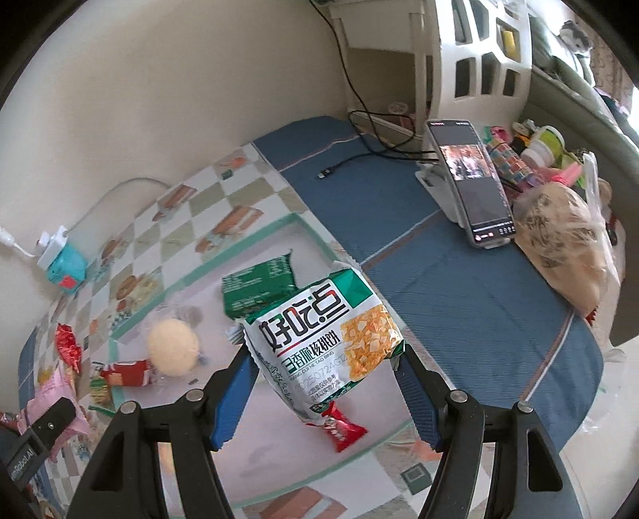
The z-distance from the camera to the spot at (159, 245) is 0.325m.
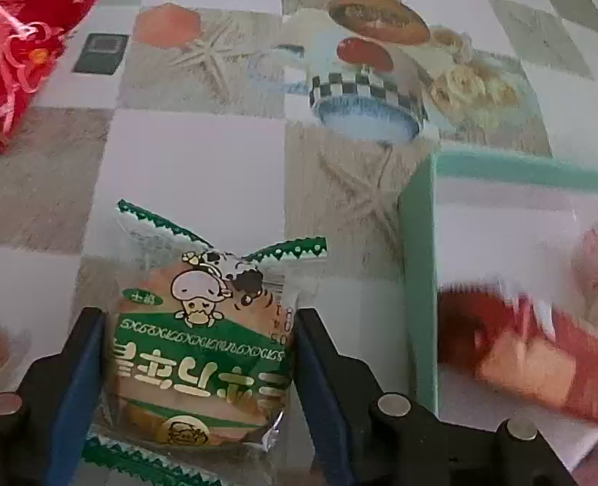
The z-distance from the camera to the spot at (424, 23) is 0.208m.
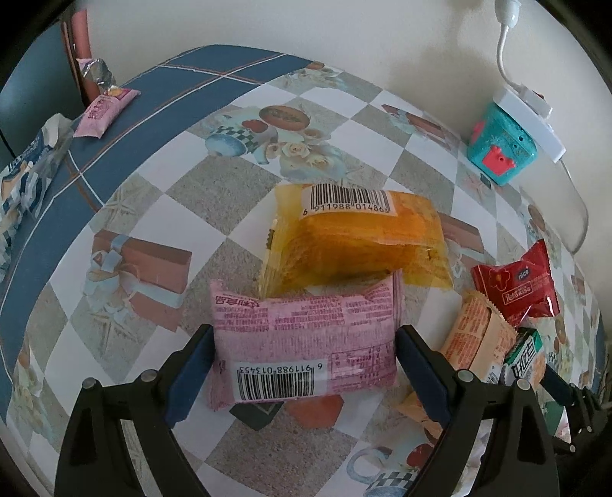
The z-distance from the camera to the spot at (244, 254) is 0.138m.
